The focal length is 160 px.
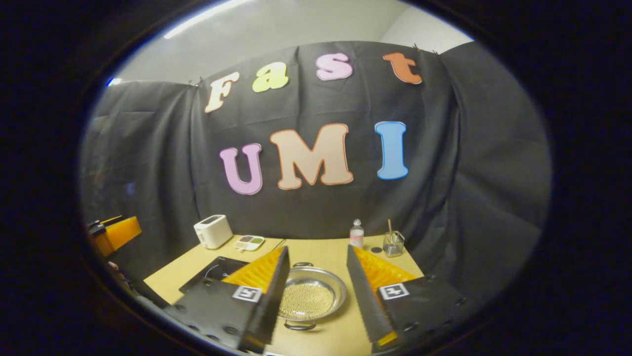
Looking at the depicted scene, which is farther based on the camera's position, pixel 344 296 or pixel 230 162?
pixel 230 162

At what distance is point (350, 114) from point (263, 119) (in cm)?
44.3

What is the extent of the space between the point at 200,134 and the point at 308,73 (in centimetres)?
75.6

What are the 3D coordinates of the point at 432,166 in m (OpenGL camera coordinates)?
(0.647, 0.098, -0.708)

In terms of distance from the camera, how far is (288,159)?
2.518ft

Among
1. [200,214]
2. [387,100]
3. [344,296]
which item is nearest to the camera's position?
[344,296]

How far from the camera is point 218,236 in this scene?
744 mm

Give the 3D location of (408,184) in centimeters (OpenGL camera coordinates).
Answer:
(50.0, -1.7, -75.9)

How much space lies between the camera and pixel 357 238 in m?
0.683

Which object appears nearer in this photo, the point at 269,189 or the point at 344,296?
the point at 344,296

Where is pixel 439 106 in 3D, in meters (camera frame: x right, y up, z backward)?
(0.719, 0.505, -0.614)

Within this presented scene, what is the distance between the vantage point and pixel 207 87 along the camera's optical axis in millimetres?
695

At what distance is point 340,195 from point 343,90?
2.053 feet

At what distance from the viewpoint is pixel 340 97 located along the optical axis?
2.265 ft

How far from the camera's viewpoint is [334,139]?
0.748 m

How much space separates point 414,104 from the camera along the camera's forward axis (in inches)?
25.70

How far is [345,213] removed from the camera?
0.827 metres

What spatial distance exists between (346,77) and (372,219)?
0.888 meters

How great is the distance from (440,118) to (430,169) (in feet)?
1.140

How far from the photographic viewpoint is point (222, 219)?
80.6 cm

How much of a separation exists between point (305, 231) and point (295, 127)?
638 millimetres

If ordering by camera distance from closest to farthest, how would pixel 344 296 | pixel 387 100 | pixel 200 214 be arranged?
pixel 344 296 → pixel 387 100 → pixel 200 214
